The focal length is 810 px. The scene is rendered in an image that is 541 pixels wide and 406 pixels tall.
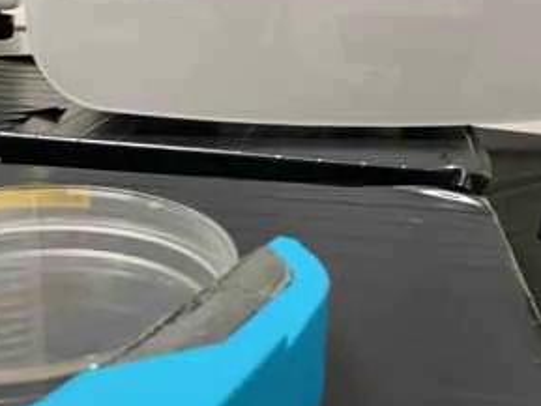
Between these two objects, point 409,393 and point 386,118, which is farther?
point 386,118

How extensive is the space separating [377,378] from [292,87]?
0.788 ft

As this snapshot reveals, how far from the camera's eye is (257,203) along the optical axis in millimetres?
282

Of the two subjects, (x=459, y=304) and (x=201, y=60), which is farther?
(x=201, y=60)

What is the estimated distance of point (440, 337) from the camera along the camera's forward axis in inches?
7.48

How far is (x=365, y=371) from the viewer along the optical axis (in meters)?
0.173

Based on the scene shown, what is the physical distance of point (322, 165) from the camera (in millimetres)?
367

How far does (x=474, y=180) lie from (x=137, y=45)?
16.4cm

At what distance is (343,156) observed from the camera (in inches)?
14.70

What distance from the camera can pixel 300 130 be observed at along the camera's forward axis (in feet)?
1.346

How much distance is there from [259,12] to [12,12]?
0.602ft

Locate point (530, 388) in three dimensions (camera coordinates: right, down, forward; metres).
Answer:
(0.054, 0.039, 0.170)

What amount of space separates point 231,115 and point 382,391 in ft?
0.814

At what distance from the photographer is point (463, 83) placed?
39.5cm

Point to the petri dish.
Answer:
(0, 296)

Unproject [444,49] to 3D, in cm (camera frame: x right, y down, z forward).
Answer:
(8.3, -7.4, 38.7)

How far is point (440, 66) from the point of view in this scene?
0.391 m
